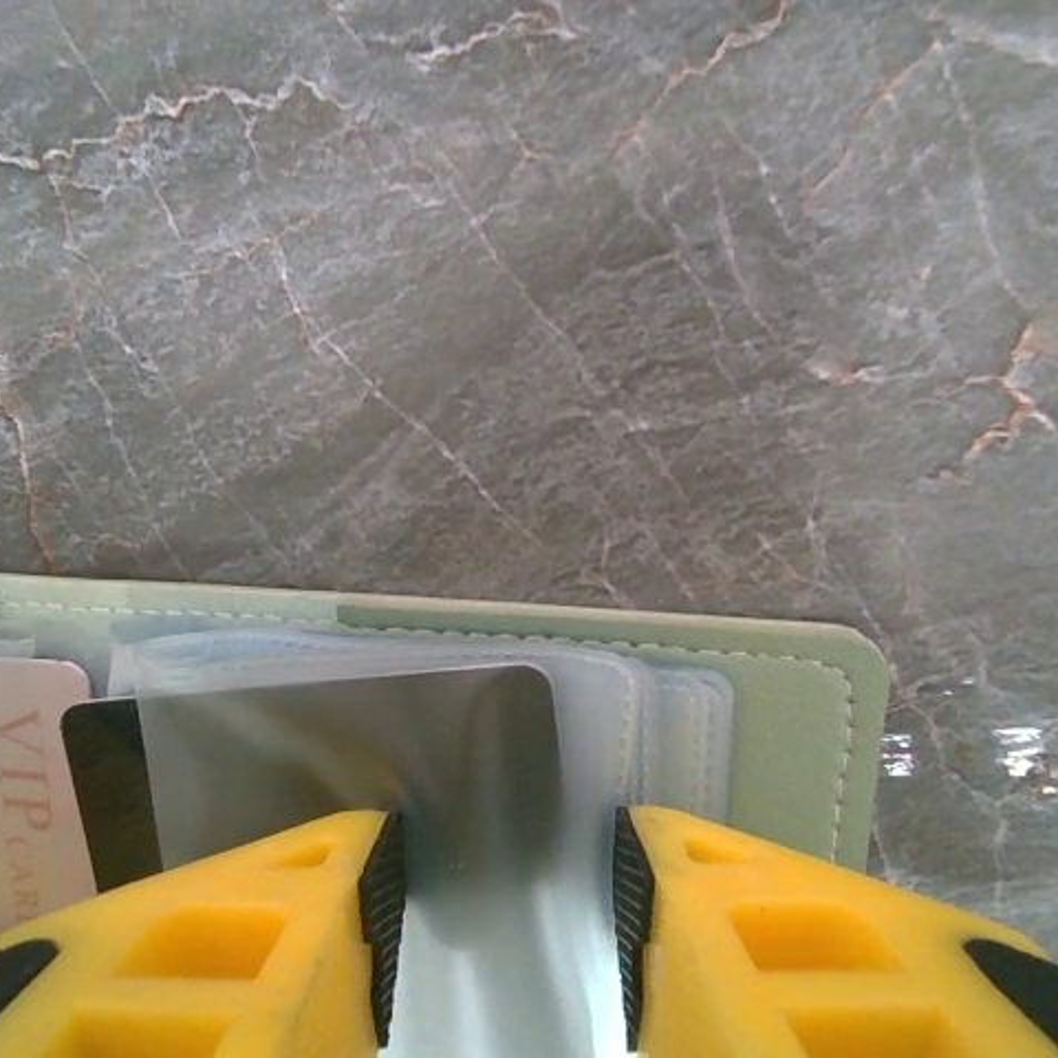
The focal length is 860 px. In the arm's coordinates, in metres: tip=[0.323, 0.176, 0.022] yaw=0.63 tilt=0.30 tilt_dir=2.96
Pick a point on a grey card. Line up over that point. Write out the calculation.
Grey card: at (342, 752)
Going straight down, the gripper lands at: (508, 844)
Offset right in the image ≈ -0.017 m
Offset up in the image ≈ 0.010 m
Image right, in the arm's axes = (cos(yaw), sin(yaw)) = (cos(0.63), sin(0.63)) = (0.808, 0.589)
Image up, in the arm's axes = (-sin(yaw), cos(yaw)) = (-0.589, 0.808)
Move = offset right * image right + offset up * image up = -0.017 * (0.808, 0.589) + 0.010 * (-0.589, 0.808) = (-0.020, -0.002) m
New position = tip + move = (0.323, 0.176) + (-0.020, -0.002) = (0.303, 0.174) m
Length of the move = sqrt((-0.020)^2 + (-0.002)^2) = 0.02010 m
Already lined up (within 0.02 m)? 0.02010 >= 0.02, so no
